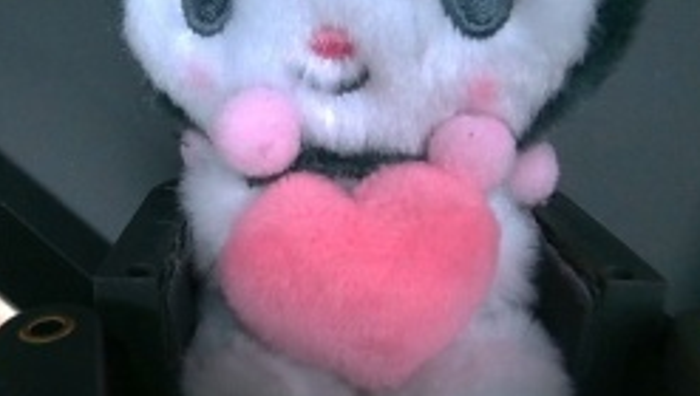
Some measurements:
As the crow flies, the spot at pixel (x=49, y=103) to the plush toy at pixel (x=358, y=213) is 80 millimetres.
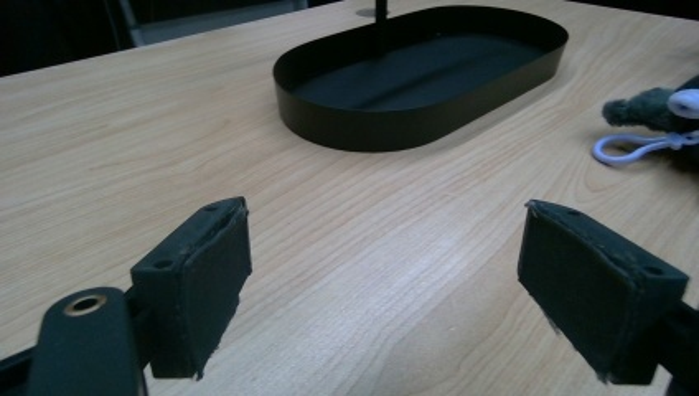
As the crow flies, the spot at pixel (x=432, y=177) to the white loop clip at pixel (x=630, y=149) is 141 millimetres.
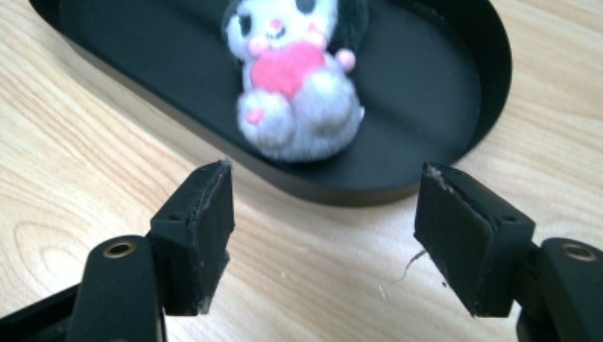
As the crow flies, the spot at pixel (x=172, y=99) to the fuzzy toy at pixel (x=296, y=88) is 95 millimetres.
